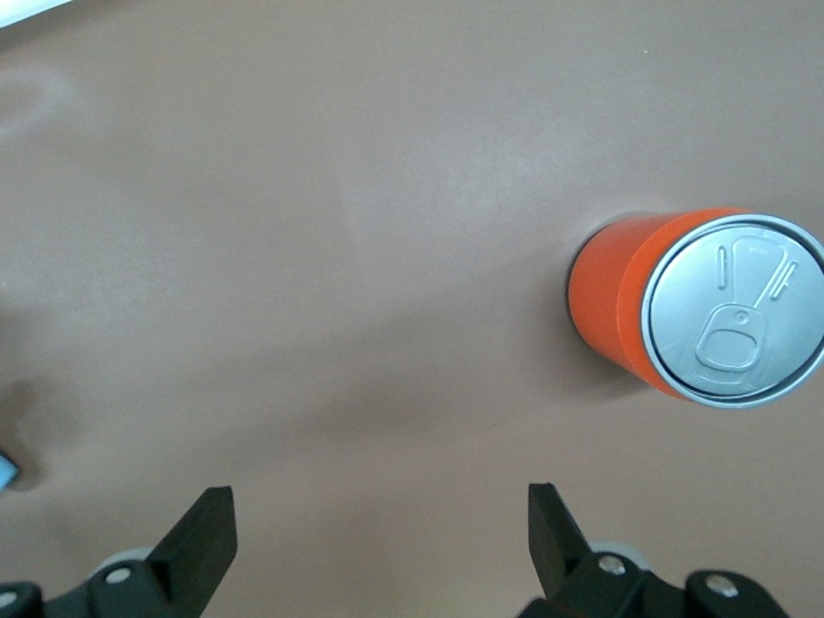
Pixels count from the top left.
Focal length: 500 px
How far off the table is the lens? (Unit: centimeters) 62.1 centimeters
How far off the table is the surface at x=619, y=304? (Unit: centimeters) 16.7 centimeters
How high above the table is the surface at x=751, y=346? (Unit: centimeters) 20.4 centimeters
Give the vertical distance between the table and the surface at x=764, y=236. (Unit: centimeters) 20.3 centimeters
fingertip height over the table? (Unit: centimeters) 46.9 centimeters
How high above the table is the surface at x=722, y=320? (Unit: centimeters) 20.4 centimeters
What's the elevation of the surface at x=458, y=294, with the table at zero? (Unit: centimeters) 0.0 centimeters
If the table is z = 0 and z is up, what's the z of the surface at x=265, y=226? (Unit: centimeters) 0.0 centimeters
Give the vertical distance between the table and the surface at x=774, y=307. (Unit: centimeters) 20.4 centimeters
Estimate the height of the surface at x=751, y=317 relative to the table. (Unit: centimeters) 20.4 centimeters
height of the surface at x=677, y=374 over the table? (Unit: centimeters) 20.2 centimeters
